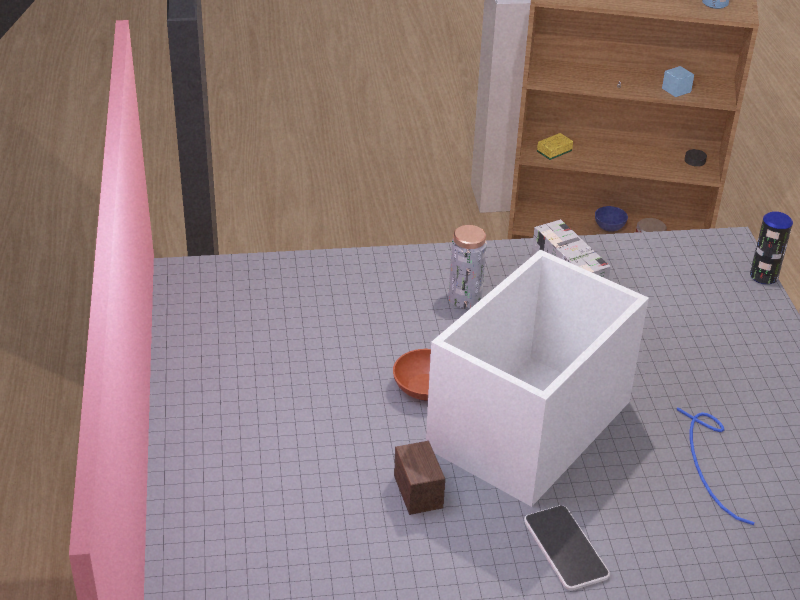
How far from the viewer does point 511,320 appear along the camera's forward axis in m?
2.12

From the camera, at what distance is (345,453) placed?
205.9 cm

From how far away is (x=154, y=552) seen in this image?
6.202 feet

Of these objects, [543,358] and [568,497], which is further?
[543,358]

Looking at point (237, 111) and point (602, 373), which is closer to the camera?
point (602, 373)

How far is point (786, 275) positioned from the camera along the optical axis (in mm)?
4051

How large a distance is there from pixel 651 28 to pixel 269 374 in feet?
5.83

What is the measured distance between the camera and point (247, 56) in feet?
16.63

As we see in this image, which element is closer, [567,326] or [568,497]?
[568,497]

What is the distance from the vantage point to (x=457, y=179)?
14.519ft

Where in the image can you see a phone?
(566, 547)

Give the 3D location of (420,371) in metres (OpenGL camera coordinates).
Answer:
(0.035, -0.121, -2.207)

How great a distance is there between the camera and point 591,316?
6.933ft

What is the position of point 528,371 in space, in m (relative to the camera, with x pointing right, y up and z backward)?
(0.218, -0.121, -2.221)

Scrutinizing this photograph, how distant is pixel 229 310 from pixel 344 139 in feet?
7.72

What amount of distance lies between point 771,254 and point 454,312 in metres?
0.59

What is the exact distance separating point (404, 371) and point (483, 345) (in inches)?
7.26

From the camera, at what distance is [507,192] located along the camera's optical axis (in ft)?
13.88

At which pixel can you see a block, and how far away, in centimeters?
(419, 477), 193.2 centimeters
